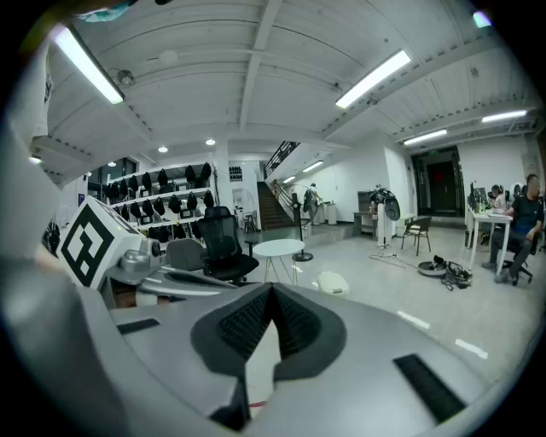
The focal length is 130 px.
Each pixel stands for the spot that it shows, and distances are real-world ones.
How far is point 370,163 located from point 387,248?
2.316 m

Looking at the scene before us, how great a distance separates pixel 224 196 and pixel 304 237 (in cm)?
197.3

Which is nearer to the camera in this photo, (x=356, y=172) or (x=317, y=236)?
(x=317, y=236)

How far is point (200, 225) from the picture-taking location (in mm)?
1429

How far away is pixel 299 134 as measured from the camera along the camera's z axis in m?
2.712

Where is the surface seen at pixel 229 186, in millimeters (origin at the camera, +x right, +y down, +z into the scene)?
(-887, -613, 2308)

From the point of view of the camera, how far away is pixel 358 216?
11.097 ft

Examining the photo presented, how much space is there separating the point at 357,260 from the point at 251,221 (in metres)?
3.354

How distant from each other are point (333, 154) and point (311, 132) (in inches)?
71.82

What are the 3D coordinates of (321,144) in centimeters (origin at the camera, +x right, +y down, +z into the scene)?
(121.5, -200.5, 308.8)

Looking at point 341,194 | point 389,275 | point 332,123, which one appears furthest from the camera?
point 341,194

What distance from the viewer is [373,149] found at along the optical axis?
276.5 cm

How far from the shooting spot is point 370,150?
2837mm

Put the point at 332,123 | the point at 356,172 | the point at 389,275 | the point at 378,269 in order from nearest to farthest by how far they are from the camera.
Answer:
the point at 389,275 → the point at 378,269 → the point at 332,123 → the point at 356,172

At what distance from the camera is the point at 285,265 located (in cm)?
220.7

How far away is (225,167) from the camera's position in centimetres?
226.7

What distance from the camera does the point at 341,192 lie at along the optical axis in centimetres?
408.6

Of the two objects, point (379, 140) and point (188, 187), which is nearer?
point (188, 187)

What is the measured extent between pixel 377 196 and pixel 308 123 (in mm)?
2164

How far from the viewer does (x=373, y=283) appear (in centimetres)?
128.0

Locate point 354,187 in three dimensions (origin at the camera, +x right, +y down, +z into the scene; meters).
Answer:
(2.429, -0.981, 3.578)

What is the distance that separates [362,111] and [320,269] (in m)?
2.952

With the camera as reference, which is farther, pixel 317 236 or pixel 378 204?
pixel 317 236
